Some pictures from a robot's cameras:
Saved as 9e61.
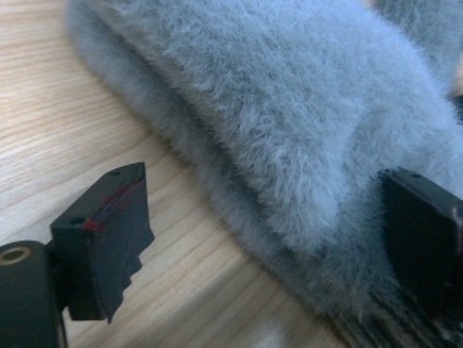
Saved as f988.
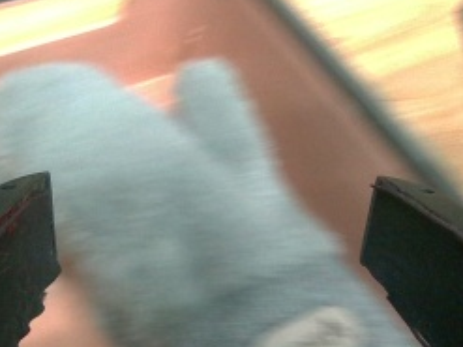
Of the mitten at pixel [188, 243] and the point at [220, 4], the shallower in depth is the mitten at pixel [188, 243].
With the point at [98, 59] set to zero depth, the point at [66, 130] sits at -0.071 m.
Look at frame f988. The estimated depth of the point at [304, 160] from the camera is 0.207 m.
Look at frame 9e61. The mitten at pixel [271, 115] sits 0.082 m from the camera.
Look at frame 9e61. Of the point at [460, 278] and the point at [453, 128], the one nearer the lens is the point at [460, 278].
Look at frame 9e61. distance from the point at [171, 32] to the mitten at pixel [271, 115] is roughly 0.034 m
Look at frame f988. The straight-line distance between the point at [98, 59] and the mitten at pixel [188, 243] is 0.140 m.
